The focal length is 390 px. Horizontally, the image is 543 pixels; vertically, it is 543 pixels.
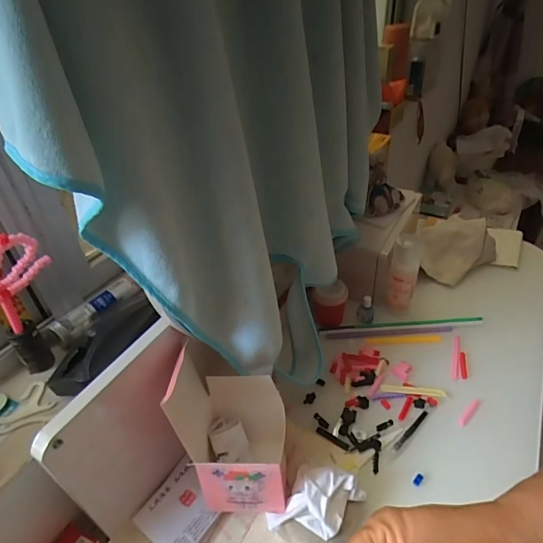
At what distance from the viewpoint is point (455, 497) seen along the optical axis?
1.552 feet

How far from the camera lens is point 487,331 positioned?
0.667 metres

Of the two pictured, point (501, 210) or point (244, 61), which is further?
point (501, 210)

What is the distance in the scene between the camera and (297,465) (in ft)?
1.630

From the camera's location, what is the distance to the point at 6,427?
0.398 m

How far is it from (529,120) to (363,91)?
88.37 inches

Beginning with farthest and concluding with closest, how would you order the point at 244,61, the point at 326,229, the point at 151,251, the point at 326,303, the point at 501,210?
1. the point at 501,210
2. the point at 326,303
3. the point at 326,229
4. the point at 244,61
5. the point at 151,251

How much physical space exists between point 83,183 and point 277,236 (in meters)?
0.265

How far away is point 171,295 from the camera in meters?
0.352

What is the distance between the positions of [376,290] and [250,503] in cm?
41.0

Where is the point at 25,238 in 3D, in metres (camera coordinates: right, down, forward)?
(-0.223, -0.030, 0.357)

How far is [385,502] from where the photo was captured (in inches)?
18.40

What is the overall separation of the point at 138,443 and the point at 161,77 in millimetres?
453

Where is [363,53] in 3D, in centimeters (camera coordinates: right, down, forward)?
(10.1, -23.9, 43.1)

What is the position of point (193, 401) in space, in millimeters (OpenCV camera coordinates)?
(-95, 159, 481)

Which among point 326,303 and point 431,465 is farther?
point 326,303

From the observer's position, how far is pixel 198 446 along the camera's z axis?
47.5cm

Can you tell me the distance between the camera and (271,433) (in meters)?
0.513

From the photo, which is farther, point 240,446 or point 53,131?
point 240,446

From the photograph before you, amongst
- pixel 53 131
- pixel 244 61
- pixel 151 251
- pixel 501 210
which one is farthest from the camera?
pixel 501 210

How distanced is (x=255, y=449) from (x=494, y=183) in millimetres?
1403

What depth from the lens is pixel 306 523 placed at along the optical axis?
1.414 feet

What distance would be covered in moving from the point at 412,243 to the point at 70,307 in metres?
0.511
